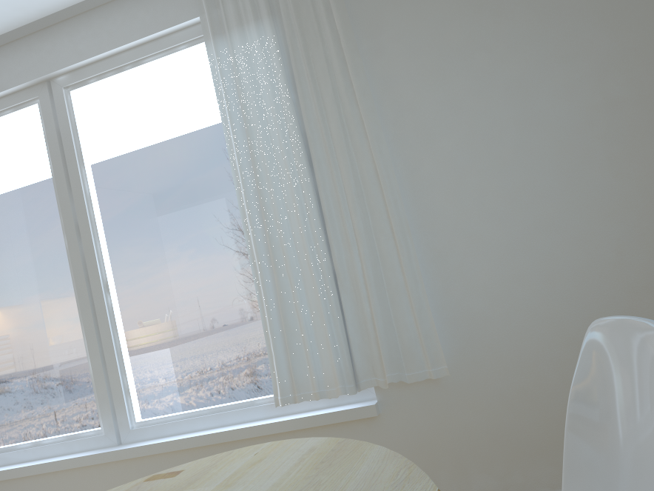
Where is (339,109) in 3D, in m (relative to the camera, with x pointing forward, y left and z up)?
(2.83, -0.05, 0.59)

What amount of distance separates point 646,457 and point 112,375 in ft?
8.90

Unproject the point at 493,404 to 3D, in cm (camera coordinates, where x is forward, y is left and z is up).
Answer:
(271, -68, -65)

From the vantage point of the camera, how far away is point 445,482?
2.78m

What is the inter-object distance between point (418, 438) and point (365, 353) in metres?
0.42

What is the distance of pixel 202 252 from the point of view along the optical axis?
3196 millimetres

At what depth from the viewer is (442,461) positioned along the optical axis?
2778 millimetres

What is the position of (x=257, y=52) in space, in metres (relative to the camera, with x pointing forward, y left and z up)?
(2.92, 0.32, 0.87)

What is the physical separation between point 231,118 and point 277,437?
146 centimetres

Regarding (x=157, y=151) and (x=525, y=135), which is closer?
(x=525, y=135)

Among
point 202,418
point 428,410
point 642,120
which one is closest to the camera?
point 642,120

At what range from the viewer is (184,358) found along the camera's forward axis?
3.23 metres

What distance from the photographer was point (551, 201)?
104 inches

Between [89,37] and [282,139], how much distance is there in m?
1.23

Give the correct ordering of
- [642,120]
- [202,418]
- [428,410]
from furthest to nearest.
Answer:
[202,418] > [428,410] > [642,120]

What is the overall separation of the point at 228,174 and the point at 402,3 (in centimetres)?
113

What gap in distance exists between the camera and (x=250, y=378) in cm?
313

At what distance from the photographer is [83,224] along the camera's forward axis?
3354 mm

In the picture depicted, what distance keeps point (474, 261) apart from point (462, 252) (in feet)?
0.20

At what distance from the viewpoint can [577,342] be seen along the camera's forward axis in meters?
2.62

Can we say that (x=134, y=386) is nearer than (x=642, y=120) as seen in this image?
No

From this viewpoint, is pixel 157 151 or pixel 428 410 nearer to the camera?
pixel 428 410

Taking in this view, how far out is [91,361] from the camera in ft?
11.0
